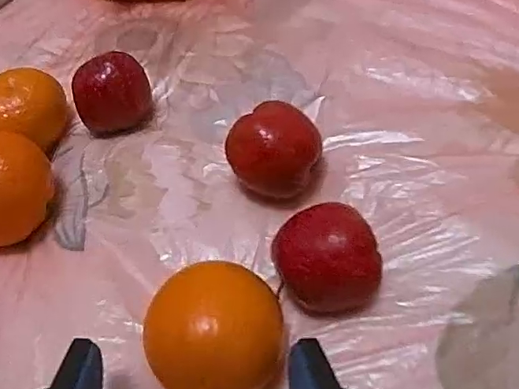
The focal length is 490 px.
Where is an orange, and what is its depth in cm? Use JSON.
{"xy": [215, 322], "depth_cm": 11.9}
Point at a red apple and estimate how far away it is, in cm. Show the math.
Pixel: (110, 84)
Edge pixels: (75, 103), (149, 81)
Size in the image = sqrt((149 - 75)^2 + (103 - 81)^2) = 77 px
Actual size: about 3.3 cm
Depth = focal length * actual size / size in the image = 490 * 3.3 / 77 = 21.0 cm
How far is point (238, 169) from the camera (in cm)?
16.4
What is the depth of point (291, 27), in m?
0.229
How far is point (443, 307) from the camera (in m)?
0.132
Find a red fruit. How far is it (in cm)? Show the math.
Pixel: (324, 251)
Edge pixels: (305, 208), (352, 309)
Size in the image = sqrt((352 - 305)^2 + (309 - 208)^2) = 111 px
Actual size: about 3.2 cm
Depth = focal length * actual size / size in the image = 490 * 3.2 / 111 = 14.1 cm
